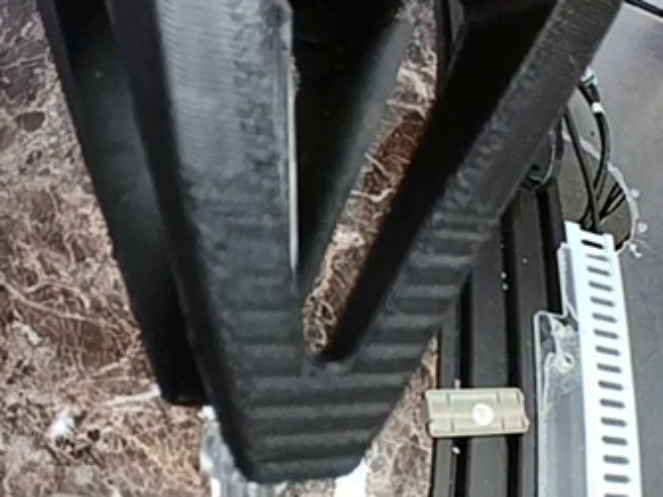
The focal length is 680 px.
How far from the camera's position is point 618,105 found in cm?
51.1

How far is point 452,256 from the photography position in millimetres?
75

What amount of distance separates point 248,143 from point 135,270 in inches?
1.74

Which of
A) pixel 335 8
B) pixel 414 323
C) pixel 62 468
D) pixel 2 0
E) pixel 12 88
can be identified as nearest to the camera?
pixel 414 323

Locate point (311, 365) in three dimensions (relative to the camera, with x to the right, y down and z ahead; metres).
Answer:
(-0.002, 0.012, 0.070)

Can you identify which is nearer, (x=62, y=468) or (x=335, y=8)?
(x=335, y=8)

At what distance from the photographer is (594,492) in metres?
0.323

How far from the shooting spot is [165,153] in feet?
0.190

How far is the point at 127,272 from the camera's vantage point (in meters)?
0.096

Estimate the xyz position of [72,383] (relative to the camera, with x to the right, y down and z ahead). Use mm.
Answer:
(-113, 61, 281)

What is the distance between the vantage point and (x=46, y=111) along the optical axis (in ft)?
1.161

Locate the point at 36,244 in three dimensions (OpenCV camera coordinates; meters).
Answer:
(-0.144, -0.001, 0.310)

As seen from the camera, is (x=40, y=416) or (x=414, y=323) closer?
(x=414, y=323)

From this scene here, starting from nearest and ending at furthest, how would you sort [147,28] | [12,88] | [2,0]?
[147,28] → [12,88] → [2,0]

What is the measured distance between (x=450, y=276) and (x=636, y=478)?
0.325 m

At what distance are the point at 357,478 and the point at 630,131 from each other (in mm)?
356

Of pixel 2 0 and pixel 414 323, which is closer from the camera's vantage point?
pixel 414 323

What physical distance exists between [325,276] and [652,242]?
24.2cm

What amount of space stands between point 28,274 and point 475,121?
0.915 ft

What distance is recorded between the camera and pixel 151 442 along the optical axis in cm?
27.8

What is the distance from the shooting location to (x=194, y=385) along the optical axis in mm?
100

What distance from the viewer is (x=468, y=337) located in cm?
35.7

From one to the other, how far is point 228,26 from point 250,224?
0.059 feet
